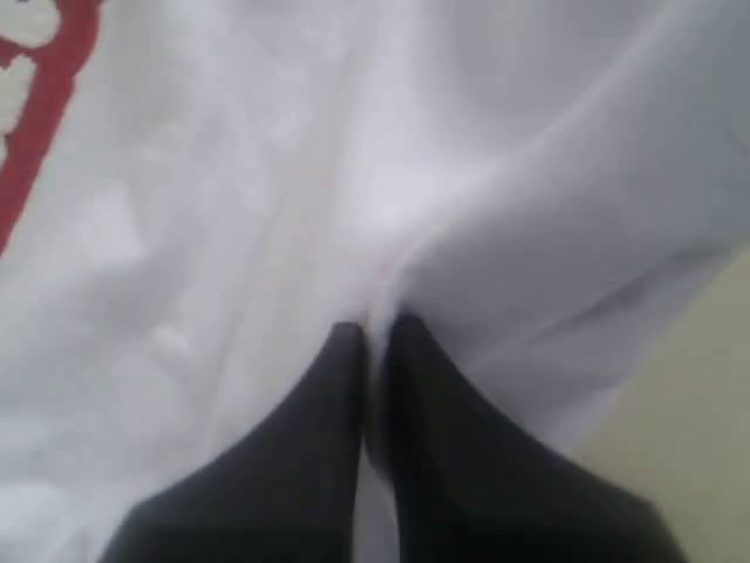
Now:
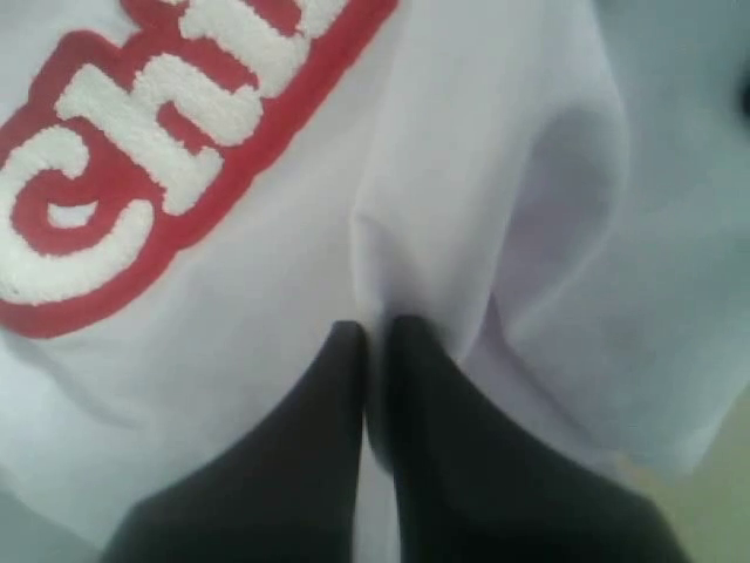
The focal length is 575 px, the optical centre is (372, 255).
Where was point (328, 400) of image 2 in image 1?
on the gripper
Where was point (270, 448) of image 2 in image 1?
on the gripper
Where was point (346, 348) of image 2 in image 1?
on the gripper
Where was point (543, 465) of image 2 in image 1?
on the gripper
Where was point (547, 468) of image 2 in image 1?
on the gripper
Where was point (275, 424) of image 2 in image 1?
on the gripper
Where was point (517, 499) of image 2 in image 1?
on the gripper
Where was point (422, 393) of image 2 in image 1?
on the gripper
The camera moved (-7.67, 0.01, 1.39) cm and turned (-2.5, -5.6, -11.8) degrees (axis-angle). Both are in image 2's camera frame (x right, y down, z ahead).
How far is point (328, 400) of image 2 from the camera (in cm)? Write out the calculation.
Same point in image 1: it moves with the camera, so can't triangulate
Depth by eye ~ 9.2 cm
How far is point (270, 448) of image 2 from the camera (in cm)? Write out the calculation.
Same point in image 1: it moves with the camera, so can't triangulate
Depth by eye ~ 7.7 cm
